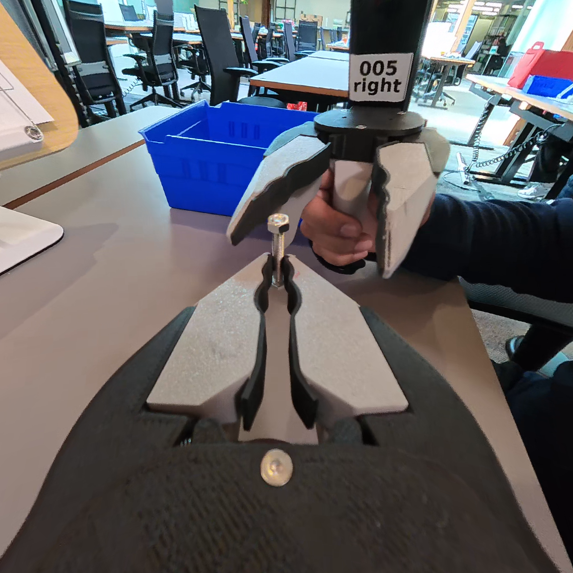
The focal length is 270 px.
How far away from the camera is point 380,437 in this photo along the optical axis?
6.0 centimetres

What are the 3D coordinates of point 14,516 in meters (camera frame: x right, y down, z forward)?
(-0.148, 0.125, 0.144)

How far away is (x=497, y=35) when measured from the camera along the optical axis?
496.4cm

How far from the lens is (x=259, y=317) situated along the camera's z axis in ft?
0.30

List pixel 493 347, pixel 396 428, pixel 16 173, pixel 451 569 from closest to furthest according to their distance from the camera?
pixel 451 569 → pixel 396 428 → pixel 16 173 → pixel 493 347

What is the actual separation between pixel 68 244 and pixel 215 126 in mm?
322

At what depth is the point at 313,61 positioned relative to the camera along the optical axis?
2.57 metres

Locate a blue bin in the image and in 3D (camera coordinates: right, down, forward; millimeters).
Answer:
(209, 165), at (-96, -149, 324)

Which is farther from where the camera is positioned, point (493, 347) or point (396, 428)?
point (493, 347)

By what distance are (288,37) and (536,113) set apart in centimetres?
314.9

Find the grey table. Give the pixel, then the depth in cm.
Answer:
[98, 272], 27.9 cm

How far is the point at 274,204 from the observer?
0.457 ft

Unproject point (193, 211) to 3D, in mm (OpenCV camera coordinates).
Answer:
(-136, -109, 383)

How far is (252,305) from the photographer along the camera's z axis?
0.10 metres

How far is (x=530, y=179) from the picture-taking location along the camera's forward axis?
2.36m

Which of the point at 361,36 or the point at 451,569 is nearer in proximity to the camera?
the point at 451,569

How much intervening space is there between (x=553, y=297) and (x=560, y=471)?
17.5 cm

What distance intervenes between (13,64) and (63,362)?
10.99 inches

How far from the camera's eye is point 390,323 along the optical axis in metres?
0.27
